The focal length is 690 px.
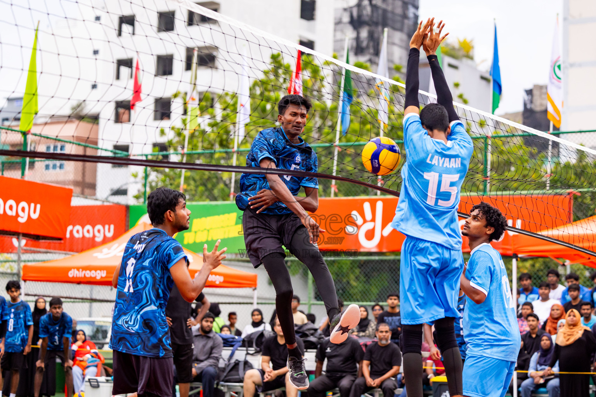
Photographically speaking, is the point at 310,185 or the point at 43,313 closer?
the point at 310,185

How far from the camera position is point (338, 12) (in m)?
51.4

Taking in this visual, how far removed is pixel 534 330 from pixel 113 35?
114ft

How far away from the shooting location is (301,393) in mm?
12172

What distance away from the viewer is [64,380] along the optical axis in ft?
48.4

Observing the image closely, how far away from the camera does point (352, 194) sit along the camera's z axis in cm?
1728

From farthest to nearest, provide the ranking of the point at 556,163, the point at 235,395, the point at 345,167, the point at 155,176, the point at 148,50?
1. the point at 148,50
2. the point at 155,176
3. the point at 345,167
4. the point at 235,395
5. the point at 556,163

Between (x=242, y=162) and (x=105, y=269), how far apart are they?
35.5 ft

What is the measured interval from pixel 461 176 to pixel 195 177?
59.3ft

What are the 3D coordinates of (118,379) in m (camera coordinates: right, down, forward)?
(-1.24, 1.25, 4.79)

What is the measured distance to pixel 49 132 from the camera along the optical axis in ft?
93.2

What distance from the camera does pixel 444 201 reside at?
4766 millimetres

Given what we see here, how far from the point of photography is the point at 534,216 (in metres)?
12.8

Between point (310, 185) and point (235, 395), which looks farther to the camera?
point (235, 395)

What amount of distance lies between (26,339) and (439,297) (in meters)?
9.93

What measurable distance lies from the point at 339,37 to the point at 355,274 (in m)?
36.1

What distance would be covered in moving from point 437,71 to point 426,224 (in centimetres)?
127

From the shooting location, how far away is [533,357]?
36.3ft

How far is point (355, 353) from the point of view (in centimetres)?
1146

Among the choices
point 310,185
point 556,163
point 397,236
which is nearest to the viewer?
point 310,185

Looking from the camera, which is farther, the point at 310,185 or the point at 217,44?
the point at 217,44

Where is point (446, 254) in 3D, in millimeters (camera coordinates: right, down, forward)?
(1002, 379, 4668)

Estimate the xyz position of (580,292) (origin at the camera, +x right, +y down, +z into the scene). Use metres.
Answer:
(5.18, 1.73, 12.66)
